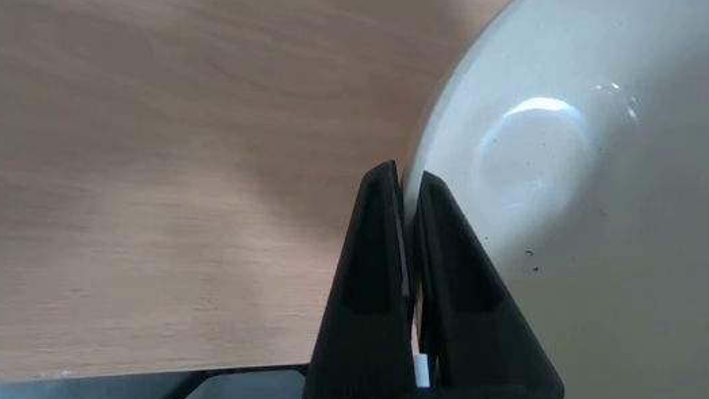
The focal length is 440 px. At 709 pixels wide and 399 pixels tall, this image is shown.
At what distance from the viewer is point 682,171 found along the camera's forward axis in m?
0.152

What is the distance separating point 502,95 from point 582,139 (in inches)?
1.63

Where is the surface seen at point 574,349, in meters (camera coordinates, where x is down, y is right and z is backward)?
(0.053, 0.077, -0.151)

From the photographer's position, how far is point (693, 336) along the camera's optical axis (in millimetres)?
144

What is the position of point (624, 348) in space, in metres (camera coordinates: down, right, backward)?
(0.052, 0.094, -0.149)

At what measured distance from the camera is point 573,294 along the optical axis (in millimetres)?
160

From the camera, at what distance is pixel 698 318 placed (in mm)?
145

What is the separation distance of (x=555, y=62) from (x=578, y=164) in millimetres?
43

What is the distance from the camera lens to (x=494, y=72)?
13.4 cm

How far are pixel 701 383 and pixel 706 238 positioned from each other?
0.049 metres

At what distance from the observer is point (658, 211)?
0.157 meters

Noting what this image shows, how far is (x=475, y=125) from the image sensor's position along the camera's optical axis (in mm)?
144

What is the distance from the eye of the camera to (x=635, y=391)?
0.141 metres

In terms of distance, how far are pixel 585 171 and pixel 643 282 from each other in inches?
1.79

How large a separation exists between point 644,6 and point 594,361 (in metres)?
0.115

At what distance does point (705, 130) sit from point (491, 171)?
0.073 metres

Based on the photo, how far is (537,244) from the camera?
16.4 cm

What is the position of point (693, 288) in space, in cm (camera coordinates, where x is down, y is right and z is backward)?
(3.1, 11.9, -14.9)
